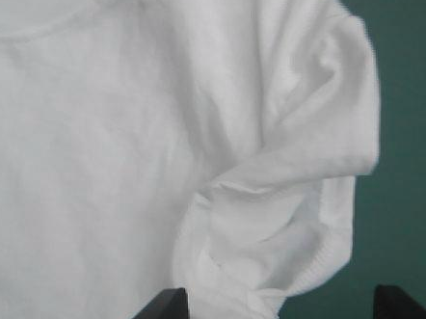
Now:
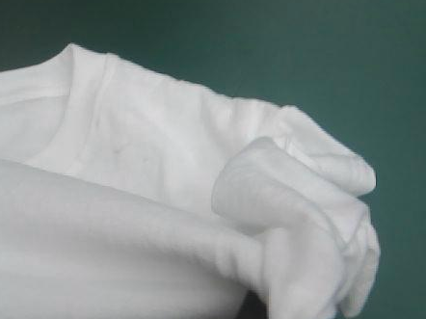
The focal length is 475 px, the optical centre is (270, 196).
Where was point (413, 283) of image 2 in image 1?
out of view
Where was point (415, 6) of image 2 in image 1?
out of view
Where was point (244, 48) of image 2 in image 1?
out of view
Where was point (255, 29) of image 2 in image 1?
out of view
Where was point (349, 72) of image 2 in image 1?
out of view
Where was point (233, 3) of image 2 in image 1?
out of view
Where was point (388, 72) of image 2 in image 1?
out of view
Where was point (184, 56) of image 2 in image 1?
out of view
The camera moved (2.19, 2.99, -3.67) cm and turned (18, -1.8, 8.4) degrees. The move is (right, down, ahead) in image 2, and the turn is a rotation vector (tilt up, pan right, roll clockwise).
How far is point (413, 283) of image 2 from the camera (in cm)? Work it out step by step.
Same point in image 1: out of view, so can't triangulate
Depth by eye ≈ 28.0 cm
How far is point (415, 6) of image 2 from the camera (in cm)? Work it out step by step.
Same point in image 1: out of view, so can't triangulate
Depth by eye ≈ 31.9 cm
